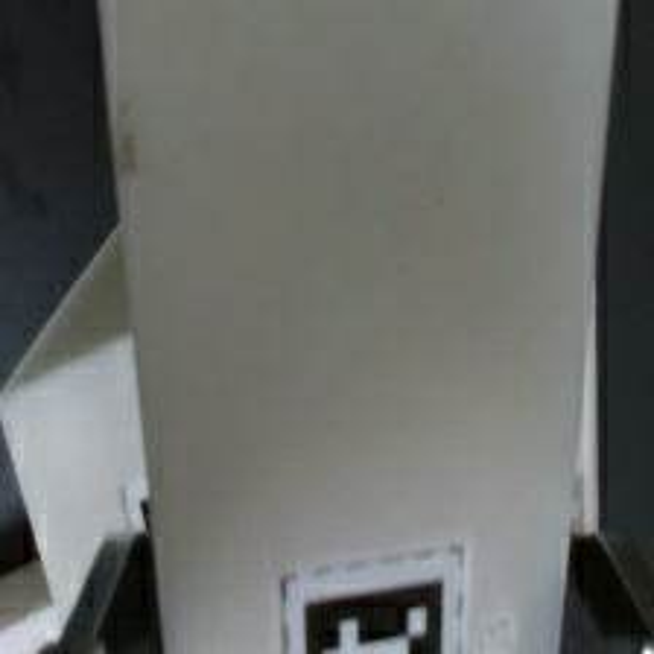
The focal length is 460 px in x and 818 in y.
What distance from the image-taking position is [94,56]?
199 mm

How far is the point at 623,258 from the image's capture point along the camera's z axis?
0.255m

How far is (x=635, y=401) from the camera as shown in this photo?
0.894 feet

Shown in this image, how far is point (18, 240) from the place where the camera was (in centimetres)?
20.8

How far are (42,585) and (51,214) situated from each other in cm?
9.8

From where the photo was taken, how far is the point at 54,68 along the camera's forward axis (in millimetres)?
197

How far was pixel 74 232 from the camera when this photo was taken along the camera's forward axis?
0.210 m

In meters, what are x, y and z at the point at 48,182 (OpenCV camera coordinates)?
(-0.126, -0.035, 0.205)

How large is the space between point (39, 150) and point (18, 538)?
0.360 feet

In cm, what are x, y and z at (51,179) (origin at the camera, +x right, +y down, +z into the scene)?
(-12.4, -3.5, 20.5)

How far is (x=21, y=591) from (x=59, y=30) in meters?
0.146

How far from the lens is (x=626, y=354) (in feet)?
0.874

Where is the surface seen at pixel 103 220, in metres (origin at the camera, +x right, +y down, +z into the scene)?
(-0.104, -0.026, 0.211)

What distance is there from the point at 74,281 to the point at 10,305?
2.9 cm

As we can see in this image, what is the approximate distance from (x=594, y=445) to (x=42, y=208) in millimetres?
300

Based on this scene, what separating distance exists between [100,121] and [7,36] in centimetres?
4.0

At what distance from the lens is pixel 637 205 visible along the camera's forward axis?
25.1 centimetres

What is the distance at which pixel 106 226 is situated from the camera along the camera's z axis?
0.695ft
